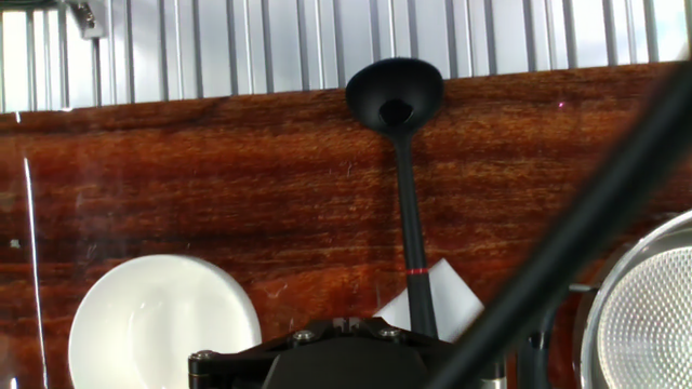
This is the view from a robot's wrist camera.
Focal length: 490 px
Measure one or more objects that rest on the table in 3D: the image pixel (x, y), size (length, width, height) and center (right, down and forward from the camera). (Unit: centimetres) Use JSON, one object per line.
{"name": "black ladle", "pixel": [394, 98], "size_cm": [27.2, 9.5, 4.6], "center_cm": [7.8, -0.4, 49.7]}

